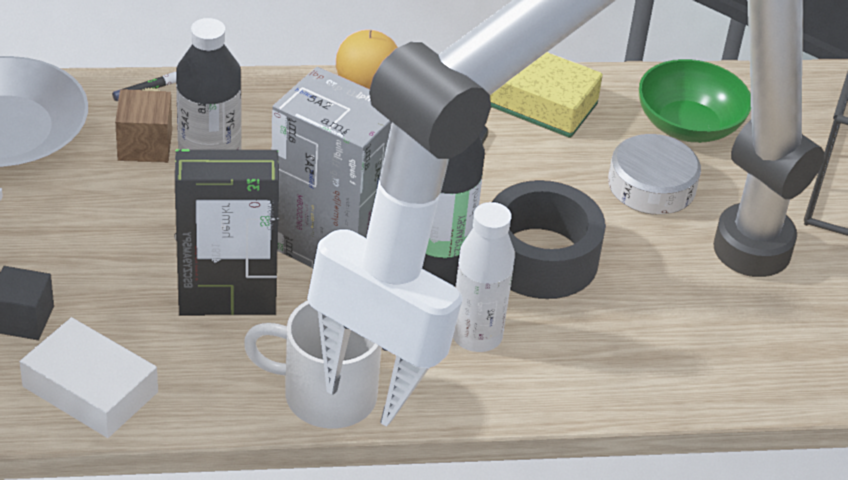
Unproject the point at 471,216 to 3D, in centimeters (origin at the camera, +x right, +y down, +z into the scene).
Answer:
(4.1, -2.0, 160.4)

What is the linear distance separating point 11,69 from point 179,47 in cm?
138.4

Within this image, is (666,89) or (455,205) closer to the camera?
(455,205)

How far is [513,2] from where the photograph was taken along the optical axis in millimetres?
1241

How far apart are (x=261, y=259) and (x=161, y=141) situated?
0.743ft

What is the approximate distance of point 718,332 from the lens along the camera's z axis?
1636 mm

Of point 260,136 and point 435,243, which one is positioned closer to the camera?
point 435,243

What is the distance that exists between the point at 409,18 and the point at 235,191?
181.7 cm

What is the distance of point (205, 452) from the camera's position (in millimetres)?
1500

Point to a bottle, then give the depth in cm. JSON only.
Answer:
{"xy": [484, 279], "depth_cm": 153.8}

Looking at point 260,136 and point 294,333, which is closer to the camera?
point 294,333

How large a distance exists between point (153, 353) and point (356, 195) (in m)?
0.219

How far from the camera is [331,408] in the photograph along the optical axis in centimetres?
150.7

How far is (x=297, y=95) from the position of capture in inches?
61.85

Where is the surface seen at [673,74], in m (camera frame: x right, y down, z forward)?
(0.253, -0.168, 1.865)

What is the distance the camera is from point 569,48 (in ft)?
10.678

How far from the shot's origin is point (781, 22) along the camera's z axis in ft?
4.774

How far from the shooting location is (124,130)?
172.0cm
